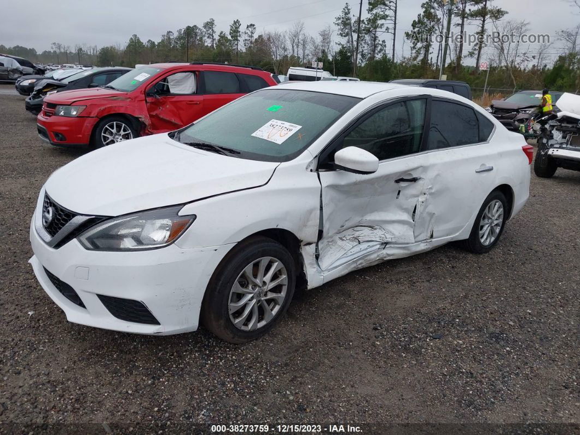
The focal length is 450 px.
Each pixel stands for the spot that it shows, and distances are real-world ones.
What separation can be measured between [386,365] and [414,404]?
0.34m

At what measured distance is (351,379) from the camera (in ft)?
8.70

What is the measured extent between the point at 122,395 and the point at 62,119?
6208 mm

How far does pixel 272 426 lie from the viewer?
2279 millimetres

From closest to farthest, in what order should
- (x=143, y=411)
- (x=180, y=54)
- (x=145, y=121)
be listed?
(x=143, y=411), (x=145, y=121), (x=180, y=54)

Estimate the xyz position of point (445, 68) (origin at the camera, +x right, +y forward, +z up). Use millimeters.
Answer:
(12612, 36905, 12097)

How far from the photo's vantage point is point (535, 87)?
30.6 meters

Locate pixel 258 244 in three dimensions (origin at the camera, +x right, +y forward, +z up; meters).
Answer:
(-0.19, 2.69, -0.16)

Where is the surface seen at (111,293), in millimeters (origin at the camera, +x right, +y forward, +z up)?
(-938, 2393, -398)

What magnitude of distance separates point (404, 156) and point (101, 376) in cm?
262

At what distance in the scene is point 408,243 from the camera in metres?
3.79

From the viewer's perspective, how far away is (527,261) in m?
4.55

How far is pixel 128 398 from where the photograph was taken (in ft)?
7.76

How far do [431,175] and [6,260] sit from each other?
3.58 meters

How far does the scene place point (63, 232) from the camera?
2.51 meters

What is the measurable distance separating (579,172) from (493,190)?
7.20 metres

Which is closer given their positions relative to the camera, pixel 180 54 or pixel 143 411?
pixel 143 411

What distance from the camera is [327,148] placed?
308 centimetres

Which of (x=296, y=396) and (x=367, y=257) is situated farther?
(x=367, y=257)

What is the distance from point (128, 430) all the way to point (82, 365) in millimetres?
594

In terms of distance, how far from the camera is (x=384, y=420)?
2.37 meters

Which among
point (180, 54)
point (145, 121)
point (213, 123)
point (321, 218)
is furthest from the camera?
point (180, 54)

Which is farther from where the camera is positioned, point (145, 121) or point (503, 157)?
point (145, 121)
